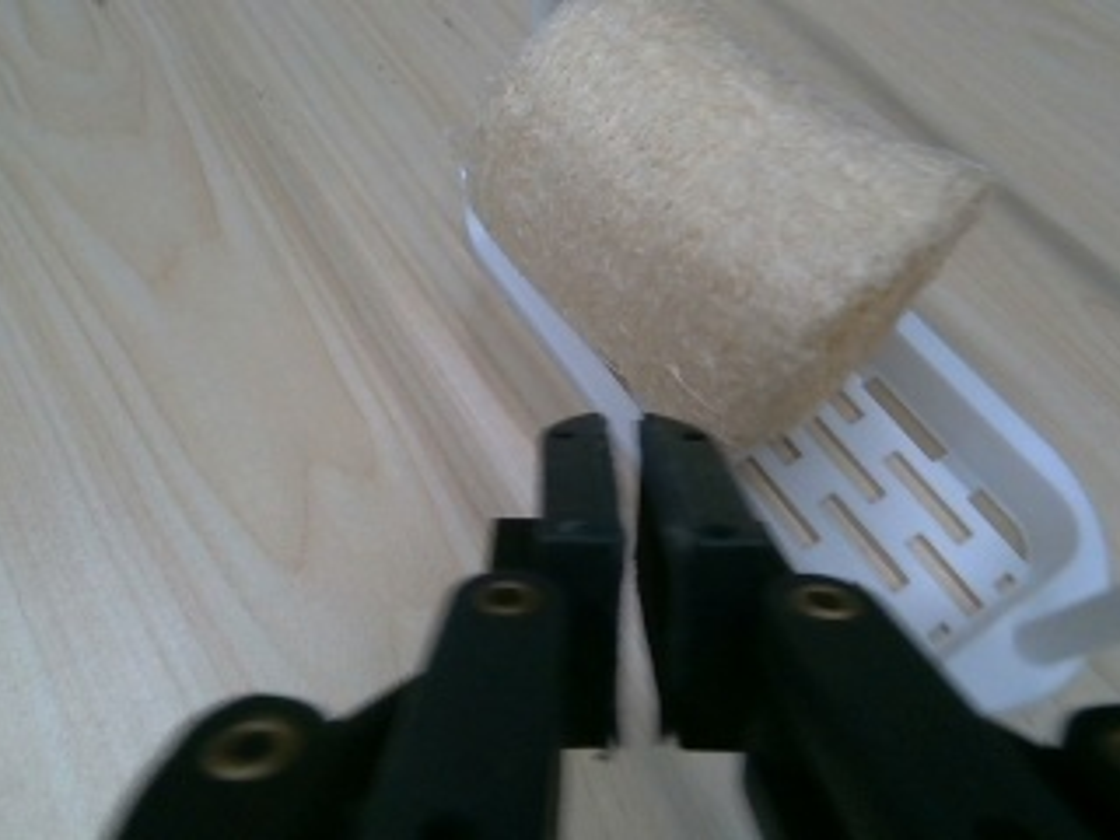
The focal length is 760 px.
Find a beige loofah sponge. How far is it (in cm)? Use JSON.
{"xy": [729, 229], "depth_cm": 12.4}
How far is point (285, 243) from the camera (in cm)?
18.8
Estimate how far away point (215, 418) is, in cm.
16.5
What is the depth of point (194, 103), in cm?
21.0
